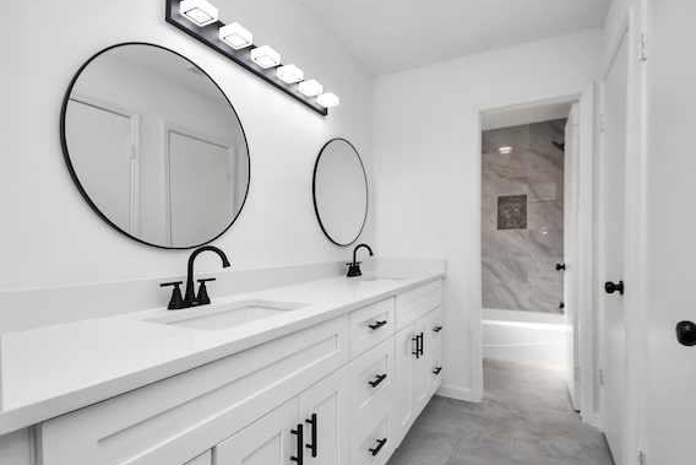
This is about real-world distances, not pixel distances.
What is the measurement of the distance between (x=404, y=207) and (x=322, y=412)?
6.08 feet

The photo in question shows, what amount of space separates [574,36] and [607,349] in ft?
6.28

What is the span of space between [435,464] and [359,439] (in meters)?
0.67

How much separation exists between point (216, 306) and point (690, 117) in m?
1.58

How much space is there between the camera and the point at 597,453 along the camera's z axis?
1.88 meters

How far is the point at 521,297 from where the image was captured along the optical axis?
399cm

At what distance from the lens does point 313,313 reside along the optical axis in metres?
1.14

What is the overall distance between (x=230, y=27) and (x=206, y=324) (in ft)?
3.91

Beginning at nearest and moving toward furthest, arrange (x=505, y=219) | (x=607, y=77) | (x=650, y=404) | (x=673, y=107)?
(x=673, y=107) → (x=650, y=404) → (x=607, y=77) → (x=505, y=219)

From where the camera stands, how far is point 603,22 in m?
2.14

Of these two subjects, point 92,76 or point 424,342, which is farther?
point 424,342

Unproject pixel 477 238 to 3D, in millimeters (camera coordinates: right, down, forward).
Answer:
(908, 43, 2536)

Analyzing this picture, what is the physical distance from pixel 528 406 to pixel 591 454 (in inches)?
21.2

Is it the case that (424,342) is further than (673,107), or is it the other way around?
(424,342)

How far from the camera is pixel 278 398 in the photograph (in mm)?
994

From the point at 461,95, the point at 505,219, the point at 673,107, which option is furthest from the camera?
the point at 505,219

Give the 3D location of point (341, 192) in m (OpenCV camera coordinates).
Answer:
(-0.04, -0.27, 2.44)

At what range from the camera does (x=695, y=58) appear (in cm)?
91

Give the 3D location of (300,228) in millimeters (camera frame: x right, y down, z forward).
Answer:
(-261, -21, 2063)

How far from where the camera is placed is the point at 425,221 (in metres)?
2.71

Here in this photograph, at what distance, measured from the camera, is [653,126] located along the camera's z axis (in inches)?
48.5

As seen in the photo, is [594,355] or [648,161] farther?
[594,355]

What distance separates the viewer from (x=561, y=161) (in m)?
3.80
